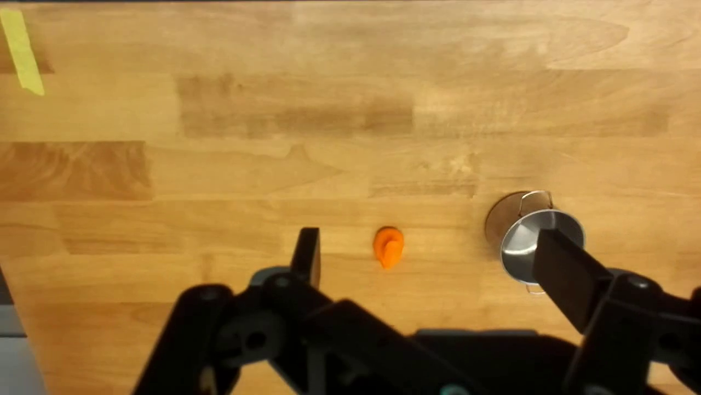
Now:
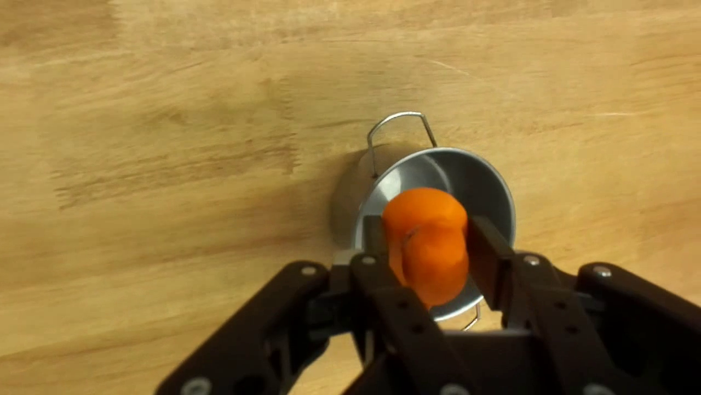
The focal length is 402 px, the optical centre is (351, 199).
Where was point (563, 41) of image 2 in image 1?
[645, 150]
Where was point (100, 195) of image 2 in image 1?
[384, 194]
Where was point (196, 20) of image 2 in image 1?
[447, 124]
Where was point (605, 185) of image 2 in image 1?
[655, 233]
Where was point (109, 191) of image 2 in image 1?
[389, 193]
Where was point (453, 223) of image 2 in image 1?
hidden
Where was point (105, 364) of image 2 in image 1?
[366, 266]
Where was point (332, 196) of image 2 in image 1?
[488, 212]
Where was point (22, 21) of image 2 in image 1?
[376, 119]
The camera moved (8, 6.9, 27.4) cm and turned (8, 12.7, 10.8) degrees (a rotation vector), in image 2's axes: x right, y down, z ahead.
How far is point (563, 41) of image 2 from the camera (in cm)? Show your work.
Match in image 1: (645, 150)
Lens distortion: small
Without the rotation = (645, 150) rotated by (-8, -12.7, -10.8) degrees = (516, 169)
Shift in y = 169 - 41 = 128 px
Pixels from centre = 169 - 199 = -30 px
Depth = (focal length * move down - pixels from centre * move ahead) / shift = (402 * 6.9 - (-30) * 27.4) / 128 = (2773.8 - (-822)) / 128 = 3595.8 / 128 = 28.1 cm
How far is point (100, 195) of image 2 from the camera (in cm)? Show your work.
Match in image 1: (384, 194)
Lens distortion: small
Without the rotation = (384, 194) rotated by (-8, -12.7, -10.8) degrees = (299, 253)
Shift in x = 299 - 100 = 199 px
Pixels from centre = 299 - 351 = -52 px
Depth = (focal length * move right - pixels from centre * move ahead) / shift = (402 * 8 - (-52) * 27.4) / 199 = (3216 - (-1424.8)) / 199 = 4640.8 / 199 = 23.3 cm
